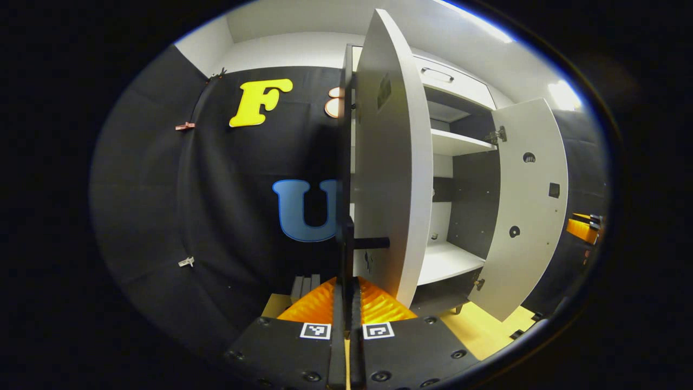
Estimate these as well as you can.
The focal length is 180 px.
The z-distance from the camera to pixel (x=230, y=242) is 639mm.
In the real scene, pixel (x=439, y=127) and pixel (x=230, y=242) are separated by 1097mm, point to point.
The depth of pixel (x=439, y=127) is 632mm.
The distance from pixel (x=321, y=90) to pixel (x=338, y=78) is 130mm.
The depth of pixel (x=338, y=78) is 692mm.
